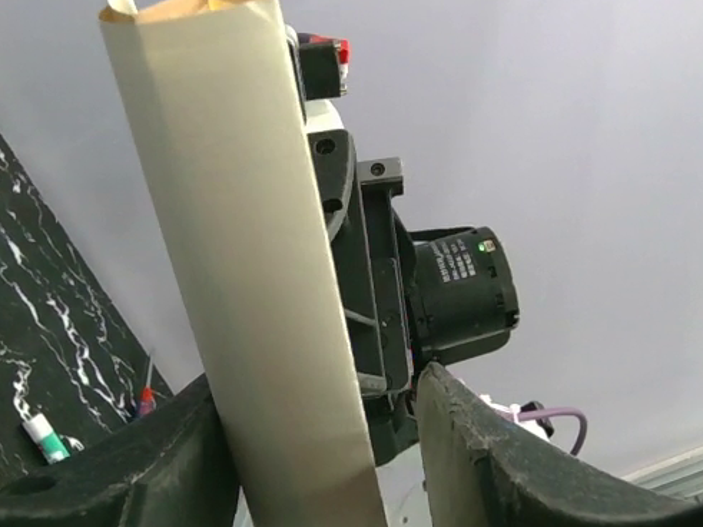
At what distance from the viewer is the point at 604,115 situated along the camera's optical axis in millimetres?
746

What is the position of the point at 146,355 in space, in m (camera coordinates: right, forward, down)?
(-0.283, 0.846, 0.128)

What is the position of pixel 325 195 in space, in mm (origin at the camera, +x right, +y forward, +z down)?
(-9, 219, -24)

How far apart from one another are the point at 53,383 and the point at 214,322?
650mm

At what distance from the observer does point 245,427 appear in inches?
4.07

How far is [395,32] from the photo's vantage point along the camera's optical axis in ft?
2.467

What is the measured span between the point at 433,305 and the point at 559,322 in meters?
0.583

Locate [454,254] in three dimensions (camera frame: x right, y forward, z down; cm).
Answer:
(5.1, 30.7, -0.4)

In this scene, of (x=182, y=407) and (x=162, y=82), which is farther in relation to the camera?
(x=182, y=407)

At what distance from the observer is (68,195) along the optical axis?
82.8 centimetres

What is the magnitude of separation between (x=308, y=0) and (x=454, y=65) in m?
0.190

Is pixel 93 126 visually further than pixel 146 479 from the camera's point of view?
Yes

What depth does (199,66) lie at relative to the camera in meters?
0.079

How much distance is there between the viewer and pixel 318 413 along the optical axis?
10.2cm

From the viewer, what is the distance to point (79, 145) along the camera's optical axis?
2.691 ft

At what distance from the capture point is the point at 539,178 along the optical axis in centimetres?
77.6

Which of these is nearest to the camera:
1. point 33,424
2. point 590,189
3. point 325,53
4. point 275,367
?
point 275,367

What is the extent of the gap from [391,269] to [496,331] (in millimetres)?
101

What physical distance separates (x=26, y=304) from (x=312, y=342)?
0.682 m

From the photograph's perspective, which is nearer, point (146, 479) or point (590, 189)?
point (146, 479)

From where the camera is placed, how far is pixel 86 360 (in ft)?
2.385

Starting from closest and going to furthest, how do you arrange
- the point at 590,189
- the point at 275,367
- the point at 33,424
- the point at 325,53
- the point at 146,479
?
the point at 146,479 < the point at 275,367 < the point at 325,53 < the point at 33,424 < the point at 590,189
